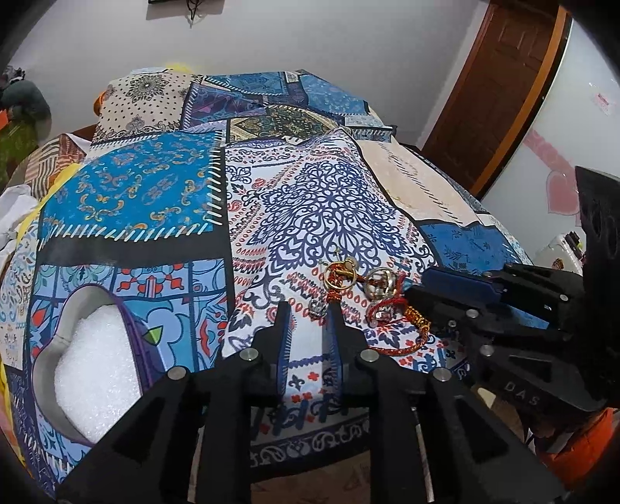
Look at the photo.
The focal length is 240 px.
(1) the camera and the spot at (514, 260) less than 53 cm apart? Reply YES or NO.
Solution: YES
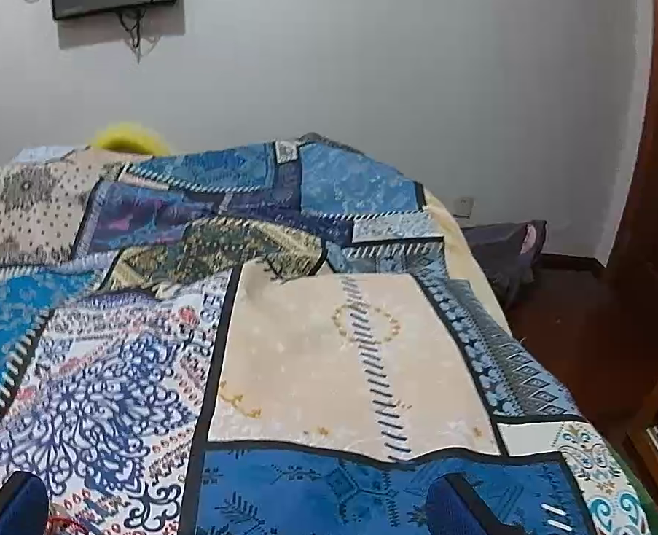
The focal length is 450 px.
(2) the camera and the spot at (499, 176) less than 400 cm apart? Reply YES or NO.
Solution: YES
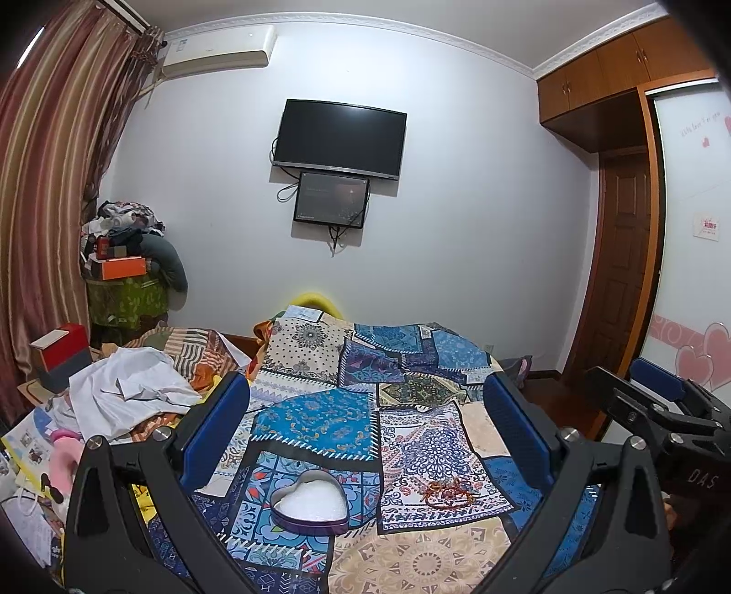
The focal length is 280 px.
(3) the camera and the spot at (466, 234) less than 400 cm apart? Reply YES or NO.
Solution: YES
